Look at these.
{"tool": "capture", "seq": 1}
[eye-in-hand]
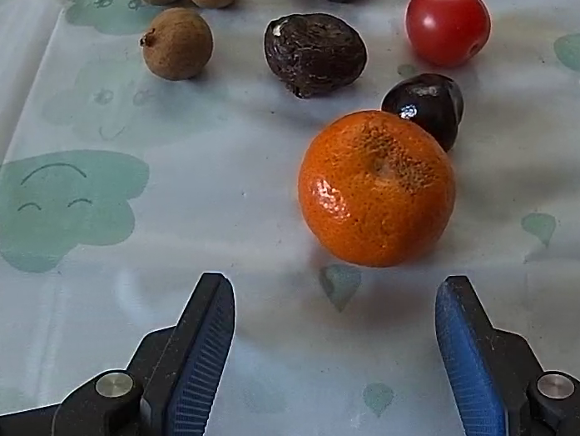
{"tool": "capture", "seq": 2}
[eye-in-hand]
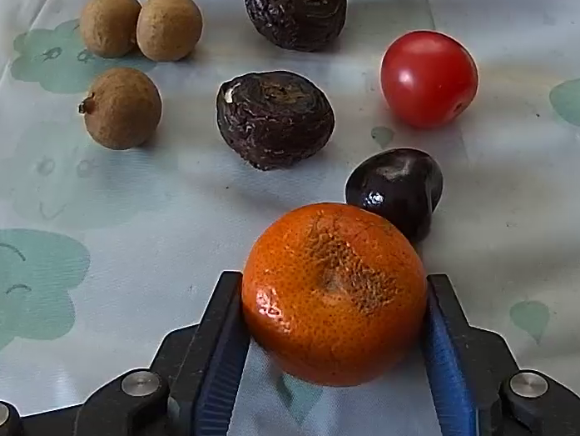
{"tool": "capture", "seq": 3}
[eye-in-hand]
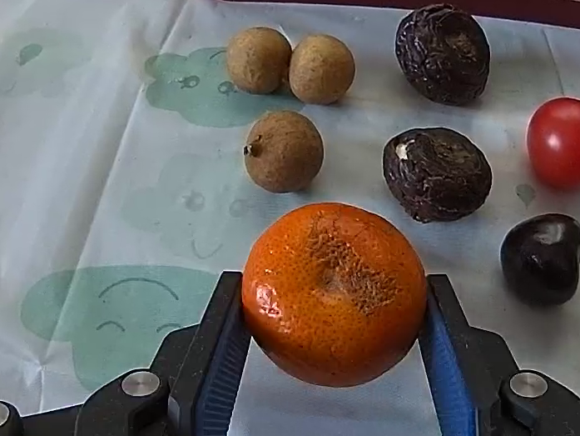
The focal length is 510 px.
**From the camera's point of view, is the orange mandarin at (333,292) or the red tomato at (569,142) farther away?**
My answer is the red tomato.

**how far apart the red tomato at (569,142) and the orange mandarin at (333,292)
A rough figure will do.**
I'd say 99 millimeters.

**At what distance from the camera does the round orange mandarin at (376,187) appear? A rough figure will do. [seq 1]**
Looks like 123 millimeters.

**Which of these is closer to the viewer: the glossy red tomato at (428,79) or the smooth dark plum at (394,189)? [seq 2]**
The smooth dark plum, I think.

